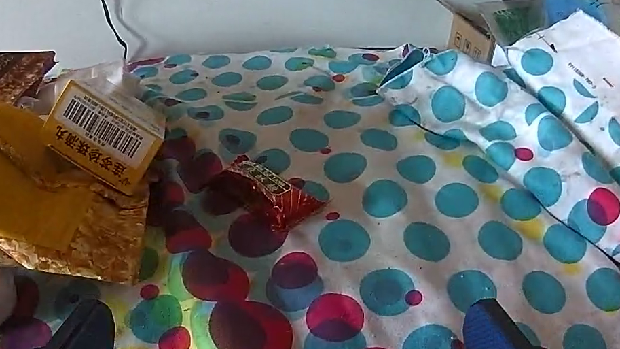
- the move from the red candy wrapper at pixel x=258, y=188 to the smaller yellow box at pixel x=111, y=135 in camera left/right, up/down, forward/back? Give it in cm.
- 6.1 cm left / 2.3 cm up / 3.2 cm back
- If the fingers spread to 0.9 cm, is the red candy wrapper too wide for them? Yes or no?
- yes
